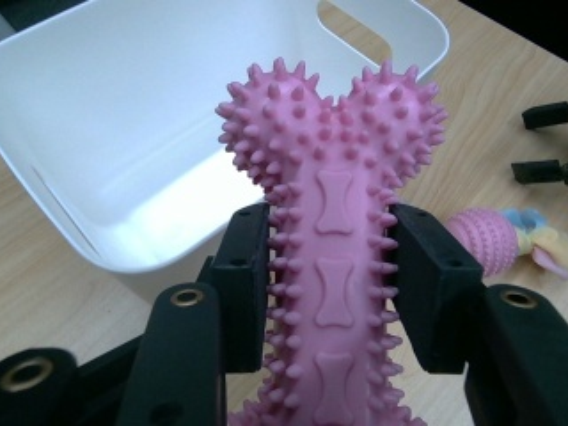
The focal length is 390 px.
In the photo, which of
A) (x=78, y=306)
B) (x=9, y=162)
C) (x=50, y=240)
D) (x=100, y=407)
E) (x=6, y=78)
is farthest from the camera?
(x=50, y=240)

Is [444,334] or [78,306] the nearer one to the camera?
[444,334]

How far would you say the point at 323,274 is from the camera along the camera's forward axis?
0.242 ft

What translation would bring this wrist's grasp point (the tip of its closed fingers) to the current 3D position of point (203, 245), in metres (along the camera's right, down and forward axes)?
(-0.049, 0.008, 0.061)

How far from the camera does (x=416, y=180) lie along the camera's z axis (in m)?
0.369

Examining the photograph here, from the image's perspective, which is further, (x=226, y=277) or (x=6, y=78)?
(x=6, y=78)

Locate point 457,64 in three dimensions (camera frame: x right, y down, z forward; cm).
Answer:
(20.5, -17.5, 44.8)

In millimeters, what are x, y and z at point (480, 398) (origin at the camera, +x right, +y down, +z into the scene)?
(34, 32, 66)

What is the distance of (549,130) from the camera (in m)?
0.409

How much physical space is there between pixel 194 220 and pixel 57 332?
0.434ft

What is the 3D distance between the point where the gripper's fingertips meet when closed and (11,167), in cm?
16.0

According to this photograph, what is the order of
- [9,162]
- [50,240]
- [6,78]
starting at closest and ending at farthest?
1. [9,162]
2. [6,78]
3. [50,240]

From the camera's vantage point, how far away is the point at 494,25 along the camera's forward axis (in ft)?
1.593

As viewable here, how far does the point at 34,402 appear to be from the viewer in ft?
0.163

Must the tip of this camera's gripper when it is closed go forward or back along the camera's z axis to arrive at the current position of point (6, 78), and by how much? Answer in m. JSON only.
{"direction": "forward", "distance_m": 0.117}

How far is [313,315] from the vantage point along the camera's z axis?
0.239 ft

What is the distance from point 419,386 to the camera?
284 millimetres

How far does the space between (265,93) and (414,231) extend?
0.143ft

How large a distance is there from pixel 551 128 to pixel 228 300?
1.525 feet

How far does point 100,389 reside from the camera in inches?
2.45

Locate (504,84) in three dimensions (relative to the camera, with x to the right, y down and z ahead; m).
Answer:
(0.256, -0.149, 0.437)

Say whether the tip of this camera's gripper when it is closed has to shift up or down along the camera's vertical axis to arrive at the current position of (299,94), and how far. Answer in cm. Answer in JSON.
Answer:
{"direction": "up", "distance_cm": 3.2}

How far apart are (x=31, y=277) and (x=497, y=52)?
0.549 m

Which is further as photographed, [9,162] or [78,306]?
[78,306]

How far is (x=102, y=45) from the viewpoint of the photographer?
26.4 cm

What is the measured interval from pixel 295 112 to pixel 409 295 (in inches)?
1.79
